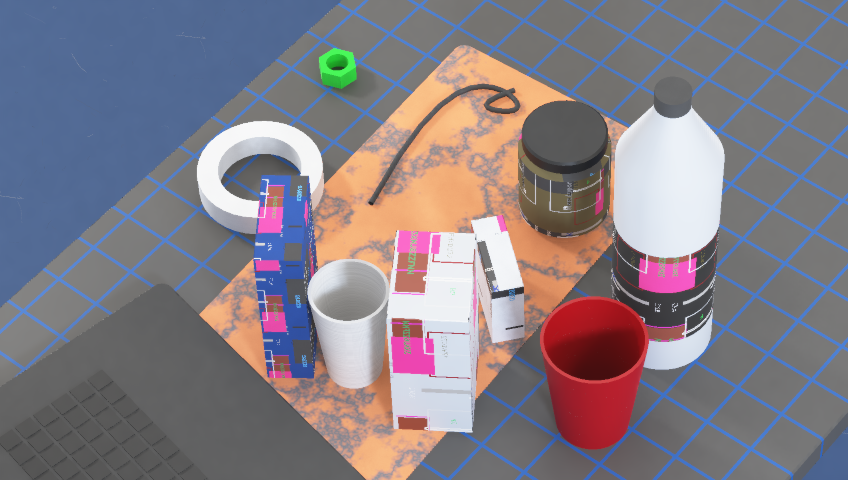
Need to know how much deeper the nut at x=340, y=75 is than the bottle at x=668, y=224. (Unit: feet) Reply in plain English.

About 1.2 feet further away.

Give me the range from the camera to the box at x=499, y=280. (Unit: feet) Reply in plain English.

8.1 feet or so.

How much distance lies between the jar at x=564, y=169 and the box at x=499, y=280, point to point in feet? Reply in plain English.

I get 0.4 feet.

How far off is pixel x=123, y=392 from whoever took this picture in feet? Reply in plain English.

It's roughly 8.2 feet from the lens.

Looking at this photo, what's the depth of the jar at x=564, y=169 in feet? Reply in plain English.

Around 8.3 feet.

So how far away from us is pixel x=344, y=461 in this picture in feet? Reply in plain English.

I'd estimate 8.0 feet.

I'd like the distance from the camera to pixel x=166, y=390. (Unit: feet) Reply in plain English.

Close to 8.2 feet.

